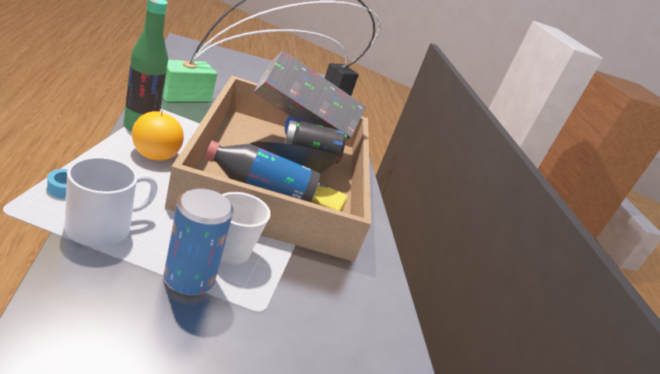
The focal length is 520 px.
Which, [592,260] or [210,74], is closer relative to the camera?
[592,260]

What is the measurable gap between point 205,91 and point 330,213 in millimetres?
492

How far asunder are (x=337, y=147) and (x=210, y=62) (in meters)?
0.551

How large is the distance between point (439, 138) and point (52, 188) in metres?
0.877

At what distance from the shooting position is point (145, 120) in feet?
2.744

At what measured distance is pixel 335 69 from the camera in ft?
4.353

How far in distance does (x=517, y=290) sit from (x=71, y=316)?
662 millimetres

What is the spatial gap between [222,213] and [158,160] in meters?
0.312

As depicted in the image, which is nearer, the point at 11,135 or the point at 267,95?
the point at 267,95

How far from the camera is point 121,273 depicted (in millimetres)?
650

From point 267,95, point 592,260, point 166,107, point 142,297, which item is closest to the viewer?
point 142,297

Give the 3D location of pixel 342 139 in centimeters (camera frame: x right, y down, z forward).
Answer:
(2.3, -8.6, 93.8)

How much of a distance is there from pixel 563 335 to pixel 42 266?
27.35 inches

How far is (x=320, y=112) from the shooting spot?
0.957m

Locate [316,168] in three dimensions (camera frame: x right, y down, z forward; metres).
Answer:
(-0.022, -0.030, 0.856)

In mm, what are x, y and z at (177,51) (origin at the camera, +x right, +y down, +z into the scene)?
(-385, -342, 1312)

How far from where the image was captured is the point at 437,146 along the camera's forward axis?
129.5 cm

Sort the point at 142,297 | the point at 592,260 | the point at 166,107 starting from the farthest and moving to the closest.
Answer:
the point at 166,107, the point at 592,260, the point at 142,297

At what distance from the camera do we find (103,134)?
238.3 cm

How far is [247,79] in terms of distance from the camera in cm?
130.1

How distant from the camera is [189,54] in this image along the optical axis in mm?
1316

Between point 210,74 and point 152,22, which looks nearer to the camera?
point 152,22

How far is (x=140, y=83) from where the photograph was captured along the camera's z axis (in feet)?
2.889
